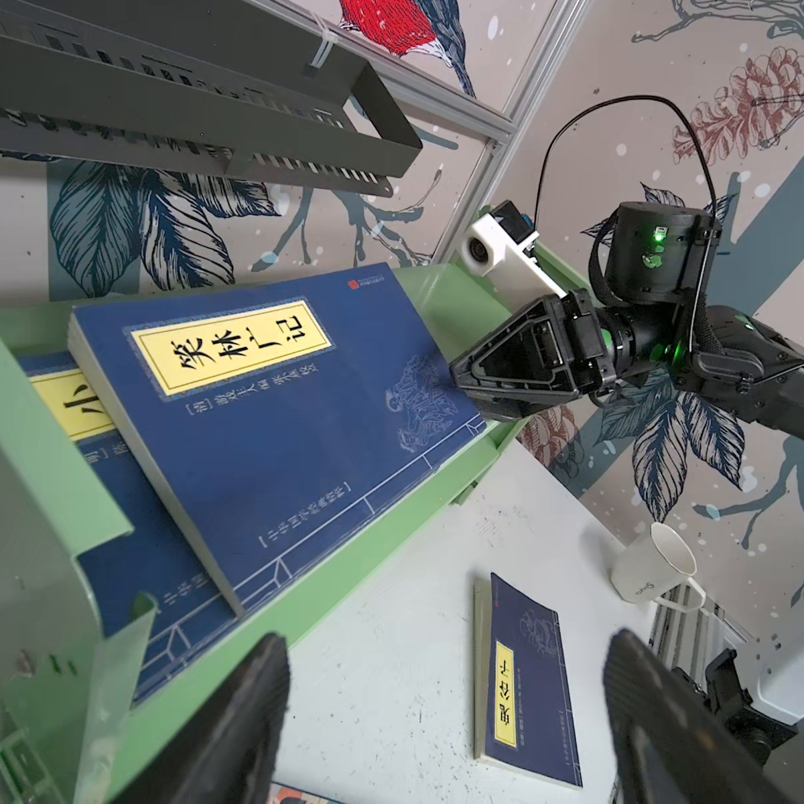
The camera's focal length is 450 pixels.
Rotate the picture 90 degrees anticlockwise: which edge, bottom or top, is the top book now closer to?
Bottom.
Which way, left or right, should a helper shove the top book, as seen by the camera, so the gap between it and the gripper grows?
Left.
